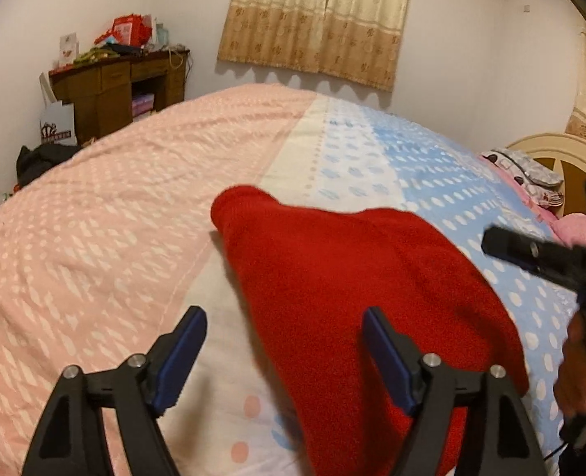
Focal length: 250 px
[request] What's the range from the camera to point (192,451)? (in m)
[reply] Approx. 0.093m.
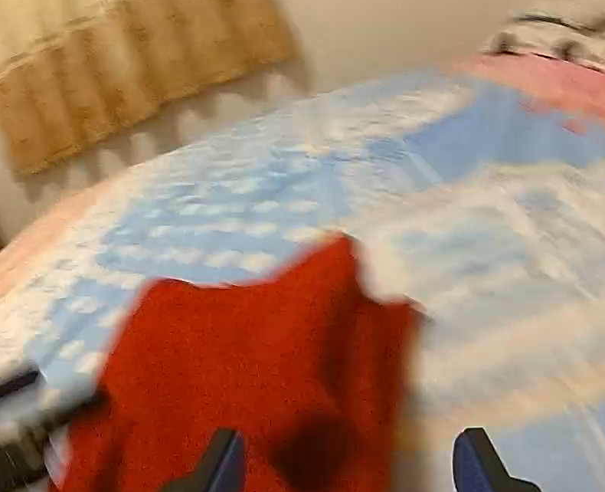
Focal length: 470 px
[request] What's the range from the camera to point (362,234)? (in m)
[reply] Approx. 0.425m.
